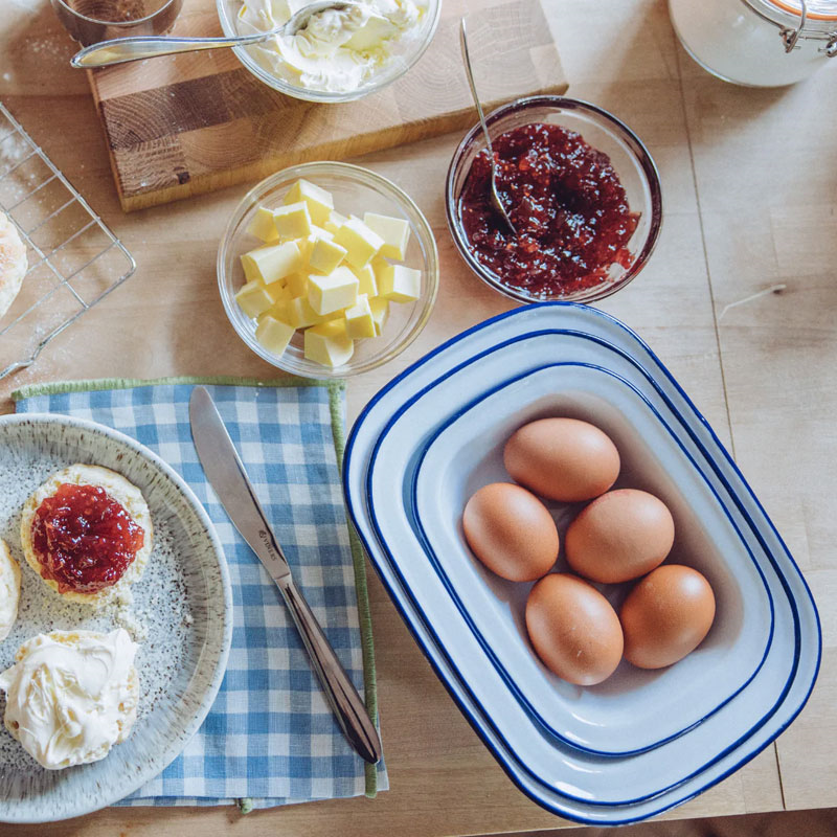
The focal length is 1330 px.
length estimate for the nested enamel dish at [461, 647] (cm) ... 24.7
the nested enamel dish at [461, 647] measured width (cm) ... 17.1
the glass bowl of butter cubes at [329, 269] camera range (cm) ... 68.4
